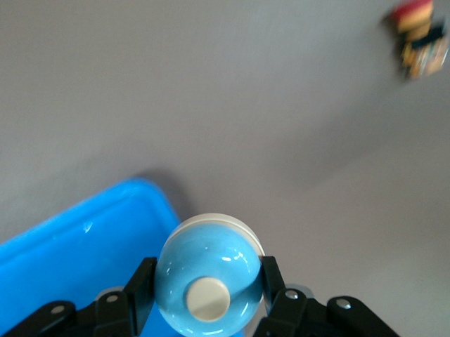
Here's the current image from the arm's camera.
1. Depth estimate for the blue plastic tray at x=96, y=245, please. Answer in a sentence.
It's roughly 33.0 cm from the lens.
